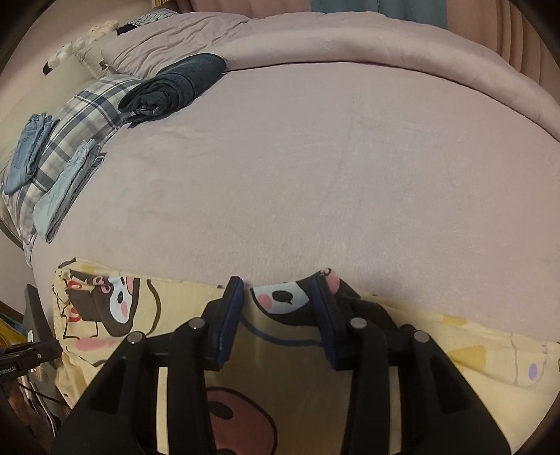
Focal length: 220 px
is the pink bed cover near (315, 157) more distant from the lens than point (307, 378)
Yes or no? yes
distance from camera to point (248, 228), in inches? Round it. 6in
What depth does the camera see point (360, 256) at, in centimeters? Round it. 12cm
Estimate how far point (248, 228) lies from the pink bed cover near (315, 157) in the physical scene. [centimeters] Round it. 9cm
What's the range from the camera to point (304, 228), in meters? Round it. 0.14m
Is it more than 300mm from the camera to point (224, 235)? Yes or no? no
